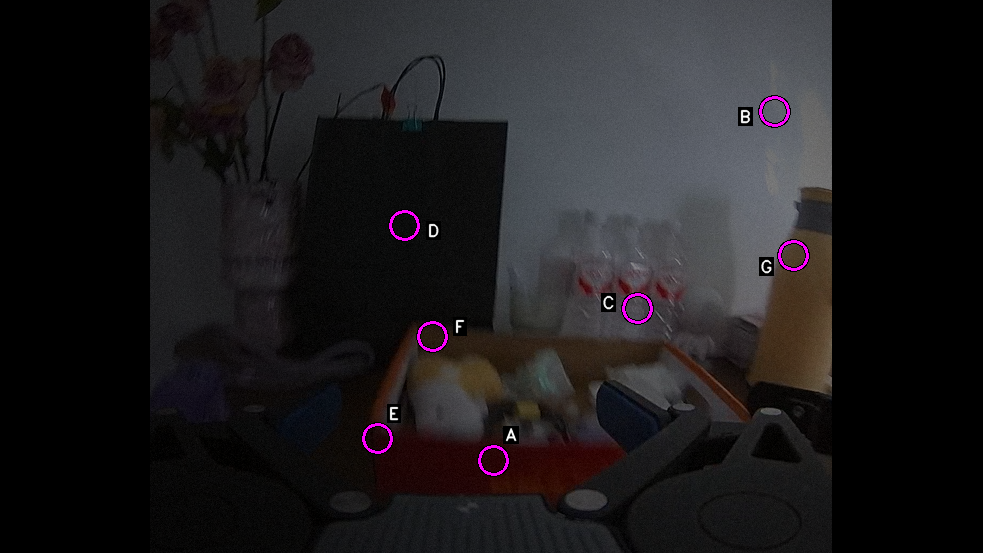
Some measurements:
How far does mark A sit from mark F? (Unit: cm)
~23.4 cm
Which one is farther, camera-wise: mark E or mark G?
Mark G
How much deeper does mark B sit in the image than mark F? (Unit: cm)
~10.3 cm
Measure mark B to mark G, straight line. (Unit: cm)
~32.1 cm
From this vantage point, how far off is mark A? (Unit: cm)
~26.2 cm
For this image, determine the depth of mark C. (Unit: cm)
~58.0 cm
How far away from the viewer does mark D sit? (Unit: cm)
~48.4 cm
